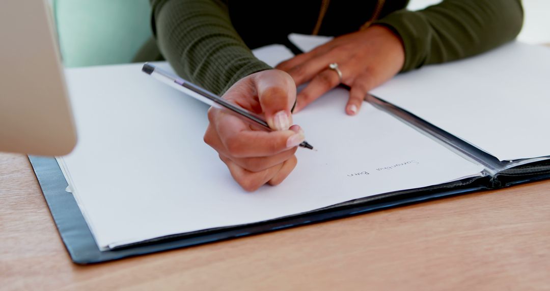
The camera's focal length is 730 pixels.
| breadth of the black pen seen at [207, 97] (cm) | 0.8 |
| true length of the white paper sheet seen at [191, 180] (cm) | 28.4 |
